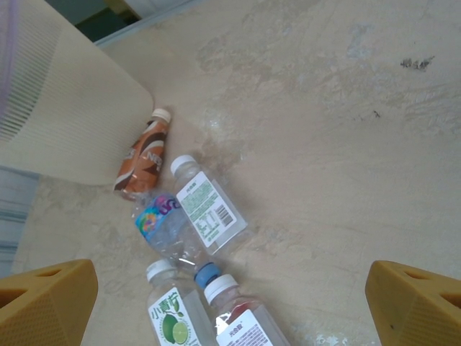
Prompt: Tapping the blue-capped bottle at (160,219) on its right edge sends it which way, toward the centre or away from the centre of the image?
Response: away from the centre

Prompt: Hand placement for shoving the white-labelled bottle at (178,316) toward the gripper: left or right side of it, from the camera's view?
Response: left

